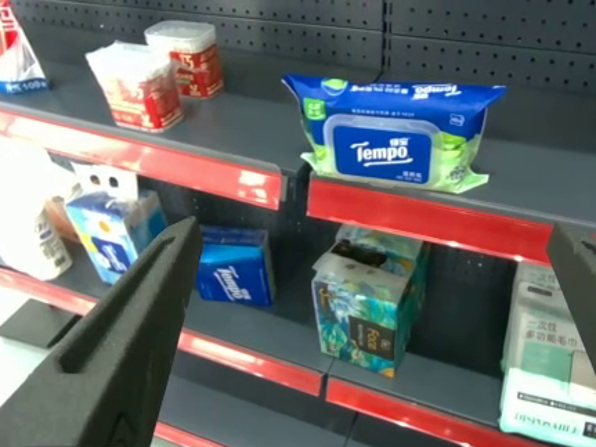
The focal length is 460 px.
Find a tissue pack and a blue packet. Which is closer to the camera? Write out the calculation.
Tissue pack: pixel (235, 274), depth ≈ 78.3 cm
Blue packet: pixel (394, 132), depth ≈ 41.9 cm
Compare the depths: 41.9 < 78.3
Closer: blue packet
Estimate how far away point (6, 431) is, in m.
0.07
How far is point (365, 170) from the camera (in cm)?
45.5
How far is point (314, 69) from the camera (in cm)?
68.6
